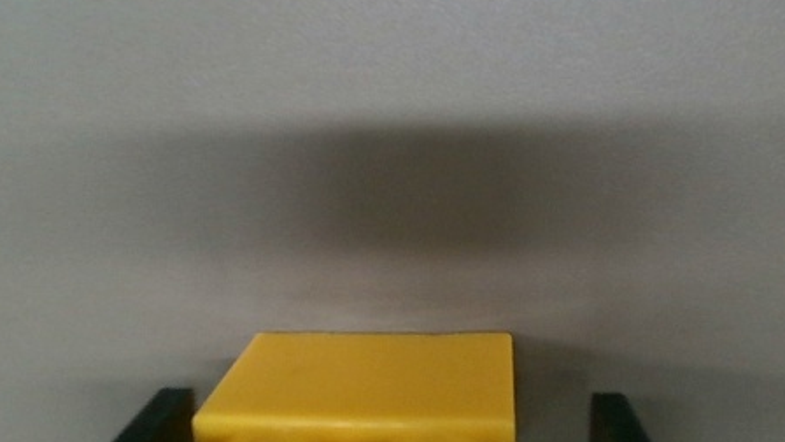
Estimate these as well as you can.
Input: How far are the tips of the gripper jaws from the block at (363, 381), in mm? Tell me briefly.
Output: From the fingertips, the distance to the block at (363, 381) comes to 26 mm.
